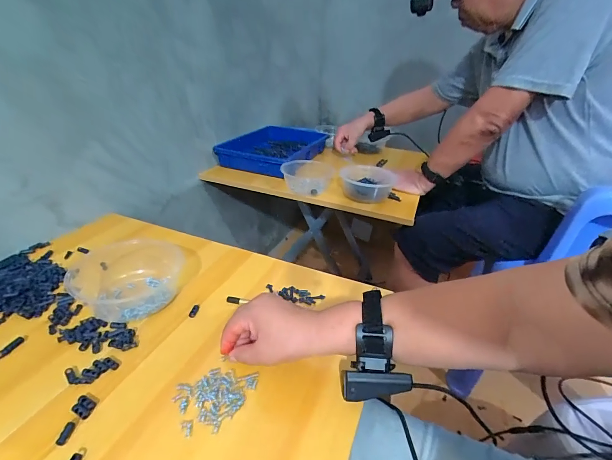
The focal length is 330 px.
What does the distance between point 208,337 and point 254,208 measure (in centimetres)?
82.4

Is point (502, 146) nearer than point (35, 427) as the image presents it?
No

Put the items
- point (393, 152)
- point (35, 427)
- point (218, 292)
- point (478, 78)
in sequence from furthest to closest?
1. point (393, 152)
2. point (478, 78)
3. point (218, 292)
4. point (35, 427)

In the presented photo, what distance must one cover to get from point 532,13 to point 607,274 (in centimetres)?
61.9

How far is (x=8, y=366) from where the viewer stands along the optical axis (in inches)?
13.98

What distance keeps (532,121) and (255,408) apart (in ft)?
2.344

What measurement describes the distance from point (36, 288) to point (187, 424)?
1.029ft

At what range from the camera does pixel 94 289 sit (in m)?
0.459

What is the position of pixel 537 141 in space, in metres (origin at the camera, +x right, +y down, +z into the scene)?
(0.467, -0.179, 0.658)

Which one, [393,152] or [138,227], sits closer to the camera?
[138,227]

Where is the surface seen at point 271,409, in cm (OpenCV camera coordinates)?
(-3.6, 18.5, 33.7)

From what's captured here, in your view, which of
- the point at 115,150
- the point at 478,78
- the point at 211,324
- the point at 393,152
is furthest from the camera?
the point at 393,152

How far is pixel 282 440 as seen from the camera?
311 millimetres

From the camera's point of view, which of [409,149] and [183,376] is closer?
[183,376]

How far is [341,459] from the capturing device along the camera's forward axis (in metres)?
0.298

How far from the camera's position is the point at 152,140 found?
2.292 ft

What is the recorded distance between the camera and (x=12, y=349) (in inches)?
14.68

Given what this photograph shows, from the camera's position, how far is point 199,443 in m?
0.304

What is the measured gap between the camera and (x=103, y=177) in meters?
0.619

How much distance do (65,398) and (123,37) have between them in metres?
0.595

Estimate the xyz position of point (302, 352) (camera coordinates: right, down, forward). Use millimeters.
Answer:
(-3, 125, 334)

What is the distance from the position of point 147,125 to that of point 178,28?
0.249m

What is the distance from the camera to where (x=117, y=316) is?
16.65 inches
